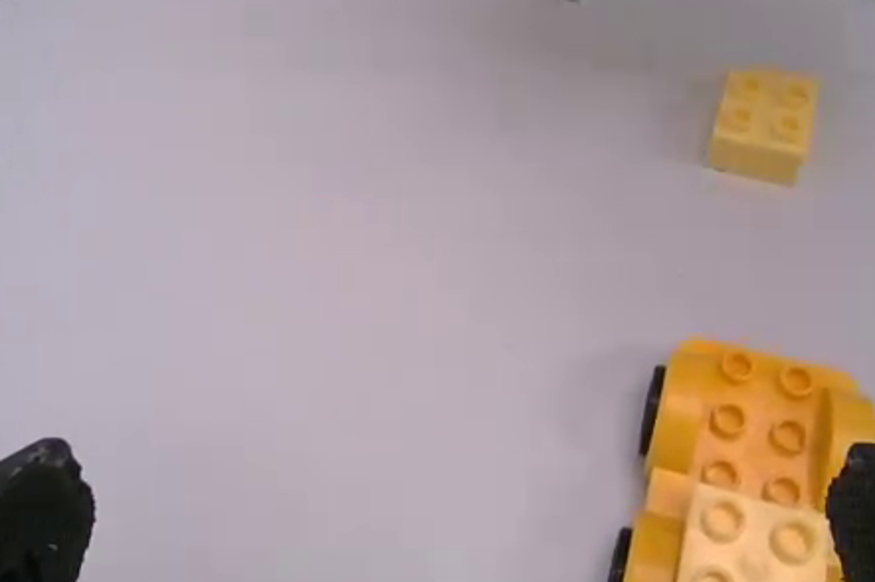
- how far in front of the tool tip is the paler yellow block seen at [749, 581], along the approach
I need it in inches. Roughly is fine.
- about 2 inches
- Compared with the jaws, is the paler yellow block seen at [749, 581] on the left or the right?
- right
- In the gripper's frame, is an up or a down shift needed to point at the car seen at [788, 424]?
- down
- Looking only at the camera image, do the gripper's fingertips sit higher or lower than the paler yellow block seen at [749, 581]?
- higher
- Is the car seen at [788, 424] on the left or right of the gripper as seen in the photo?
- right
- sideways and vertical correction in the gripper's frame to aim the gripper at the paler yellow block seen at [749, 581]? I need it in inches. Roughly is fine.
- 3 inches right and 3 inches down
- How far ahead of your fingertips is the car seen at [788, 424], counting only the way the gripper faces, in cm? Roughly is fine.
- about 9 centimeters
